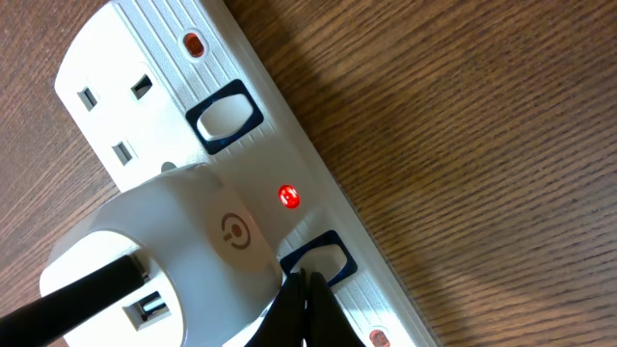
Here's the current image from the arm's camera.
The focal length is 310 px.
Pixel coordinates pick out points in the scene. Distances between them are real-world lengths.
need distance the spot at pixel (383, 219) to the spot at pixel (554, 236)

Looks like 51 millimeters.

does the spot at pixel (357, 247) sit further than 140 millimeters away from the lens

no

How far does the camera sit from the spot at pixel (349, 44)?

Looks like 99 millimeters.

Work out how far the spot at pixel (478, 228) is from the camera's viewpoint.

I'd say 100 millimeters.

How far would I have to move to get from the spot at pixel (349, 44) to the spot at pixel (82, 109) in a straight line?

About 96 millimeters, straight-line.

